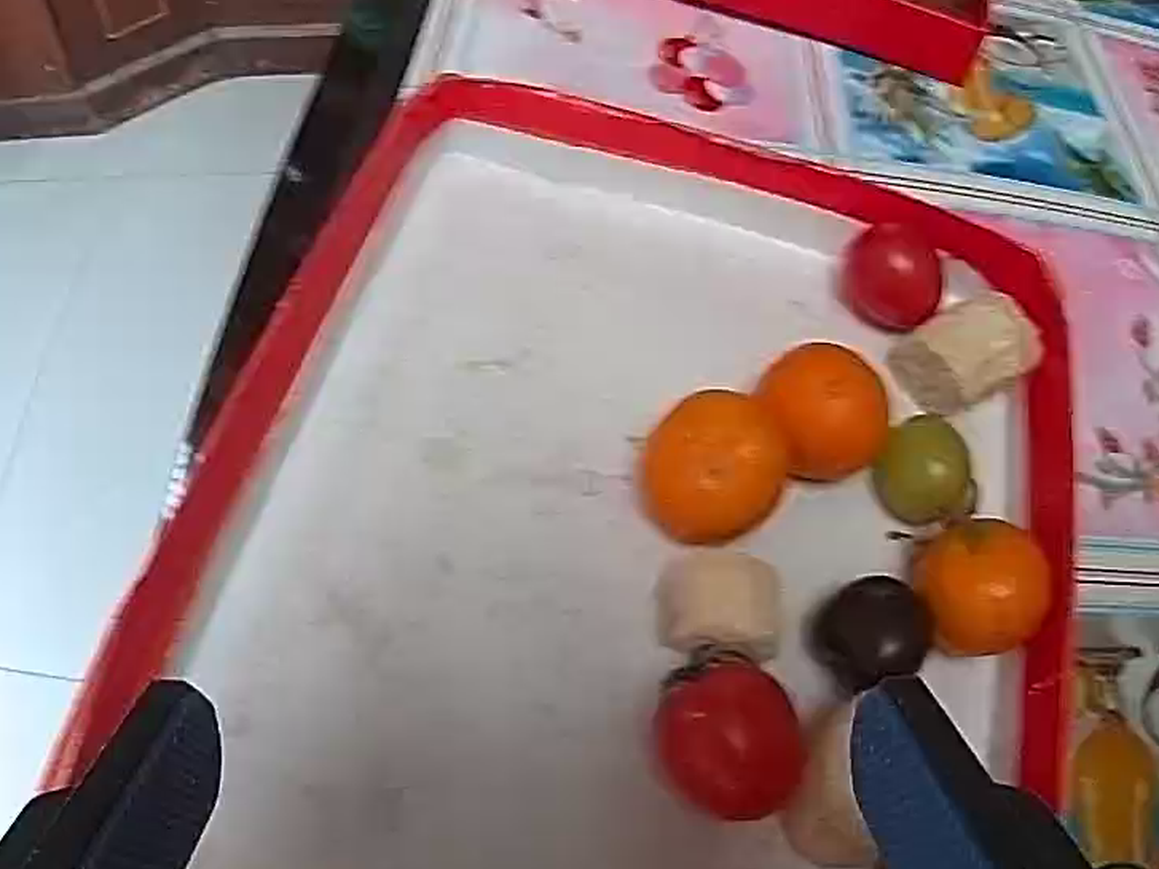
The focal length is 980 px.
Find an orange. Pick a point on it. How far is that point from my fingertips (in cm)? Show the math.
Where the fingertips would meet: pixel (530, 682), depth ≈ 13.1 cm
Orange: pixel (825, 393), depth ≈ 23.4 cm
Forward = object depth − fingertip depth = 23.4 − 13.1 = 10.3 cm
Right of the fingertips ≈ 7.2 cm
Down from the fingertips ≈ -4.3 cm
Straight-line distance = √(forward² + right² + down²) = √(10.3² + 7.2² + (-4.3)²) = 13.3 cm
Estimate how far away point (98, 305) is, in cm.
125.2
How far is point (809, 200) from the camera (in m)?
0.29
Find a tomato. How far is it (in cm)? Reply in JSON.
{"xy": [727, 737], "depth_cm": 19.1}
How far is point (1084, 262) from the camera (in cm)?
31.0
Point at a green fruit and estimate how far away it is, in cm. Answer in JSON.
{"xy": [922, 471], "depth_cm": 23.6}
